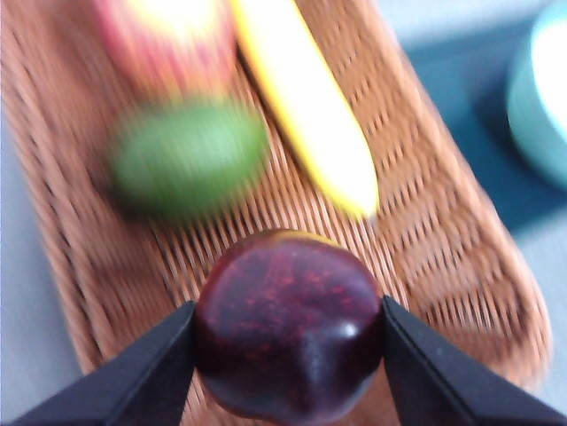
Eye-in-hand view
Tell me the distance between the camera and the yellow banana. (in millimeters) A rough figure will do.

Roughly 225 mm

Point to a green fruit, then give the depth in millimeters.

(188,159), 188 mm

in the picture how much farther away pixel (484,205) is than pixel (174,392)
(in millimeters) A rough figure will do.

Roughly 109 mm

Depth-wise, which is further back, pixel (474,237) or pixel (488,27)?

Pixel (488,27)

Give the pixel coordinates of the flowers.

I'd need a view that shows the flowers, and this one doesn't.

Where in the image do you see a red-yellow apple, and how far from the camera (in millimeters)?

(169,40), 194 mm

